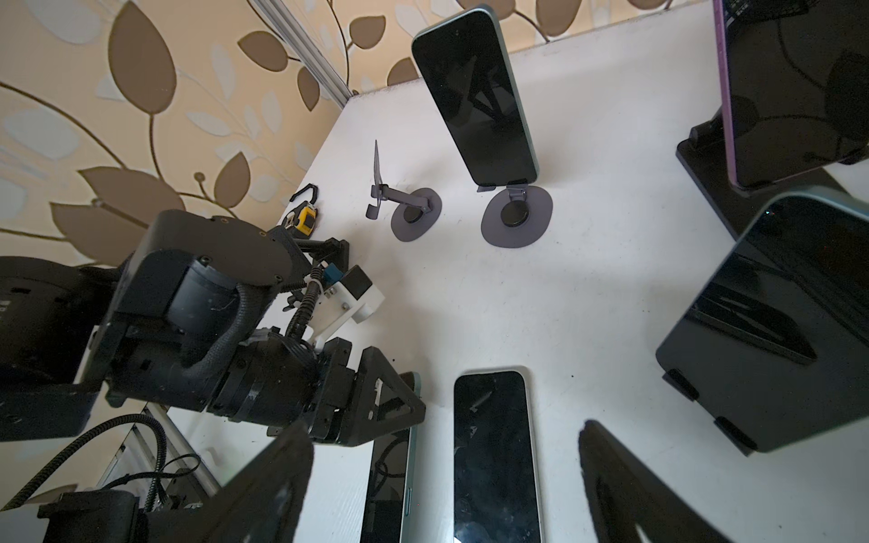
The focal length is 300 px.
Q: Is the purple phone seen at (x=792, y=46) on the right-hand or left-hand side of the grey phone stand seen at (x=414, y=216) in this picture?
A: right
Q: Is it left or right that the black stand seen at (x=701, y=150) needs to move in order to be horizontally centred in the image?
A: left
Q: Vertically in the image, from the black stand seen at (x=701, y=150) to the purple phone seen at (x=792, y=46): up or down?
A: up
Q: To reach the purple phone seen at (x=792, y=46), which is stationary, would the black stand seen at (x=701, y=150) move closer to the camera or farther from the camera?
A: closer
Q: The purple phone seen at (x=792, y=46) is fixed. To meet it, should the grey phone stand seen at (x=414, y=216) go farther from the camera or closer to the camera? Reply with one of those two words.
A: closer
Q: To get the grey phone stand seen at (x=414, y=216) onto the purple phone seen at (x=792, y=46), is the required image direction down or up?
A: up
